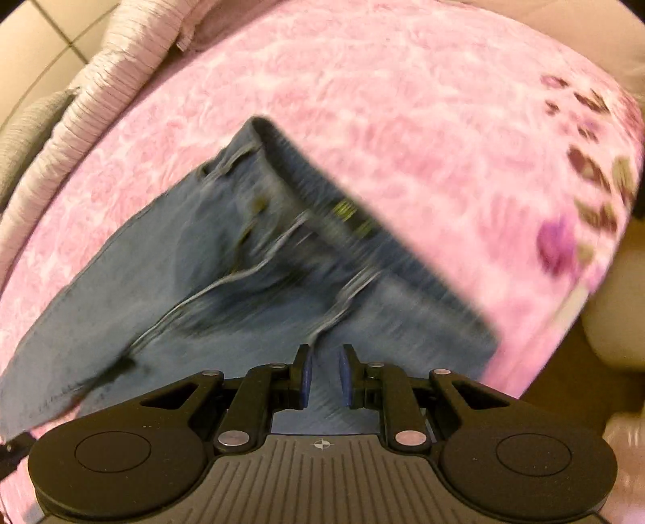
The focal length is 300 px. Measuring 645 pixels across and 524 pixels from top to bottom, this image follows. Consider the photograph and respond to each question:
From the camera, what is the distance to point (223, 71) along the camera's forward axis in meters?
0.444

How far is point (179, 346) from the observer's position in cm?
25.7

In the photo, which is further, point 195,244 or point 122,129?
point 122,129

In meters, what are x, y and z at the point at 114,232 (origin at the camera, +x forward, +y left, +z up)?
(0.376, 0.298, 0.060)

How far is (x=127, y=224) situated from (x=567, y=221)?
523 millimetres

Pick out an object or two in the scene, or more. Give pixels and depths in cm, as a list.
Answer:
- stiff waistband (363, 225): 24.5 cm
- pink bed (403, 100): 29.8 cm

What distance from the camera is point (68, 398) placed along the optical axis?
29.3cm

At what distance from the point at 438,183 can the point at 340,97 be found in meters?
0.176

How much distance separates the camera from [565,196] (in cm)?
20.7

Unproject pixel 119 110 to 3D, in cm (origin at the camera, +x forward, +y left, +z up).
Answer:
(52.7, 46.1, 38.3)

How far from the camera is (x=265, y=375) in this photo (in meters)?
0.084

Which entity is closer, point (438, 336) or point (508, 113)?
point (438, 336)

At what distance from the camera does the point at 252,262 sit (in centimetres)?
25.1

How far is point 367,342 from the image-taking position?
182 millimetres

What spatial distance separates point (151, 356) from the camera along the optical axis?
26.4 cm

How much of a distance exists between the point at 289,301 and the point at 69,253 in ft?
1.489

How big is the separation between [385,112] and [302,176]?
0.408 feet

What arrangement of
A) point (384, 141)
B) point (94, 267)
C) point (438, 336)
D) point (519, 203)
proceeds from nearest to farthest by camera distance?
point (438, 336)
point (519, 203)
point (384, 141)
point (94, 267)
